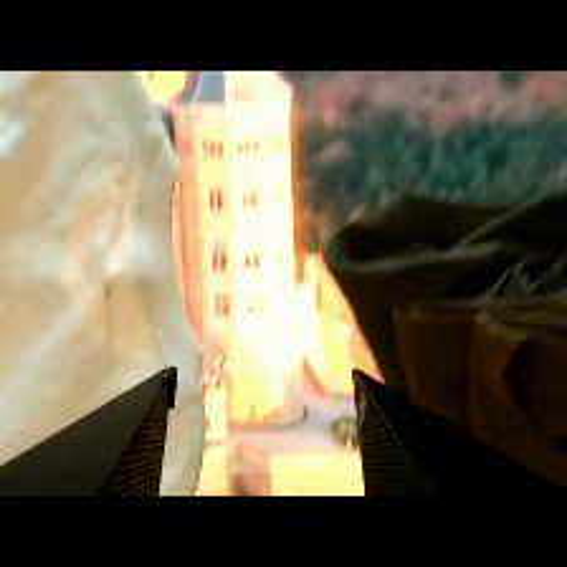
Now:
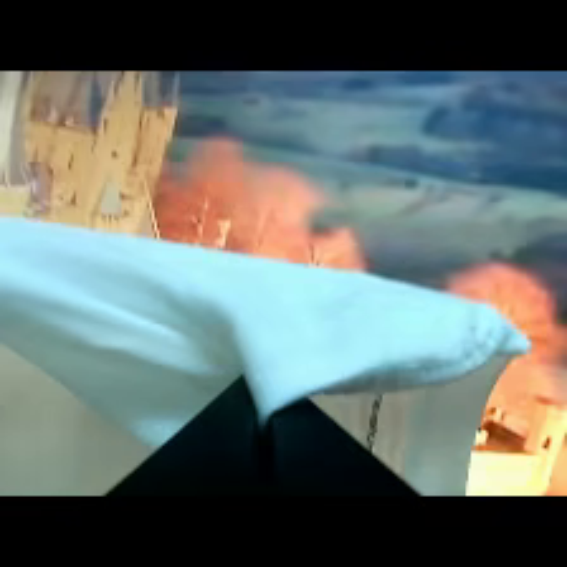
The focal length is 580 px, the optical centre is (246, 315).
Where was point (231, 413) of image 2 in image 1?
on the gripper
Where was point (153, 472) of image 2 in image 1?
on the gripper
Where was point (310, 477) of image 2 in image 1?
on the gripper
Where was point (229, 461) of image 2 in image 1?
on the gripper
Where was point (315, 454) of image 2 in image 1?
on the gripper
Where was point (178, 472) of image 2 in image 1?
on the gripper
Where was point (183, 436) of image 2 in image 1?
on the gripper
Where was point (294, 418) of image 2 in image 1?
on the gripper
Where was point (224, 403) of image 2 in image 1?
on the gripper
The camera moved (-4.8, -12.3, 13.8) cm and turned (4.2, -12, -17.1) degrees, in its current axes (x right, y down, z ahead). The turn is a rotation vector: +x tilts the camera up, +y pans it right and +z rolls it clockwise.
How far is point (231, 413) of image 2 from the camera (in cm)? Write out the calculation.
Match in image 1: it moves with the camera, so can't triangulate
Depth ~ 13.2 cm
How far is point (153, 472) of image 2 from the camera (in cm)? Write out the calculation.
Match in image 1: it moves with the camera, so can't triangulate
Depth ~ 10.5 cm
